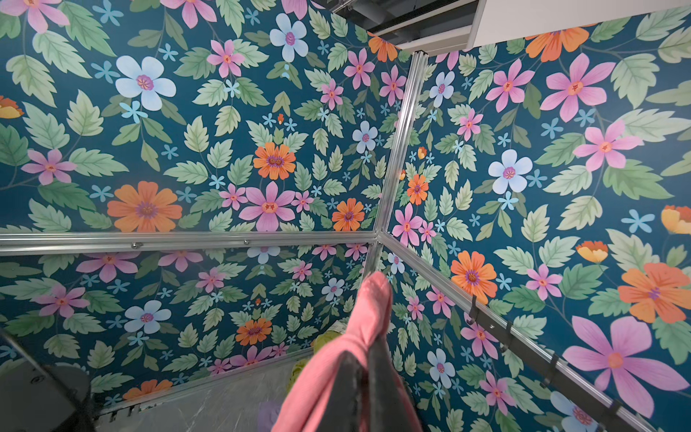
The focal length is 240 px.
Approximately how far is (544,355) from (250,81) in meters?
0.784

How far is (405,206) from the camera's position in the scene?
2.553 ft

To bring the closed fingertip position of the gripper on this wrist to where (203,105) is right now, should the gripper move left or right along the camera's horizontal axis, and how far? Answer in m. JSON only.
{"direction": "left", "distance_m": 0.334}

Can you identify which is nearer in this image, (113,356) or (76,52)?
(76,52)

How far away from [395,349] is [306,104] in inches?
29.45

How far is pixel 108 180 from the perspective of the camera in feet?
1.553

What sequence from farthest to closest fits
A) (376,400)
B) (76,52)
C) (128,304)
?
1. (128,304)
2. (76,52)
3. (376,400)

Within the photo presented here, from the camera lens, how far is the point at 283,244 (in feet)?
2.251

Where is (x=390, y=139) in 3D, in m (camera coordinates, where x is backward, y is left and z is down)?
(-0.783, -0.096, -0.207)

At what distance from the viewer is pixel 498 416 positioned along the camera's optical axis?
1.742 feet

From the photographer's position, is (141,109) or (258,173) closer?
(141,109)

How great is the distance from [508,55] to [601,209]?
13.40 inches

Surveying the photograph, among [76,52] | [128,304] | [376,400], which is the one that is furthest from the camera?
[128,304]

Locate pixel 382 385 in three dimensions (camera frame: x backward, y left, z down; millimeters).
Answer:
(-68, -6, 47)

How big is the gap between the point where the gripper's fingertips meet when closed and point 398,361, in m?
0.812

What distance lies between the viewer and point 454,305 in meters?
0.625

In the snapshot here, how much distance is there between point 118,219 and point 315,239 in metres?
0.441

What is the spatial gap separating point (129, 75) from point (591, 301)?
895 mm

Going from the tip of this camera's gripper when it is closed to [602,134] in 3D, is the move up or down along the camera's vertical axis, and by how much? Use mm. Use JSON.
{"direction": "up", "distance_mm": 163}

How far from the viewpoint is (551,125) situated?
1.483 feet

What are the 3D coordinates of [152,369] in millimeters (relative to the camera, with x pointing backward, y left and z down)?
(-632, 544, 392)

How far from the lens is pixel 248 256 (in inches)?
26.48

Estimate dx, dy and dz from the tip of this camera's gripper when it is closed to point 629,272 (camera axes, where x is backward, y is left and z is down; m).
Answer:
(-0.274, -0.410, 0.041)

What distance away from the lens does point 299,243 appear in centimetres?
71.6

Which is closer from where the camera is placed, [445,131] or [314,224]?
[445,131]

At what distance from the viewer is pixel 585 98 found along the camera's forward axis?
16.23 inches

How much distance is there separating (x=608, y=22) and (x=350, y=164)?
1.890 feet
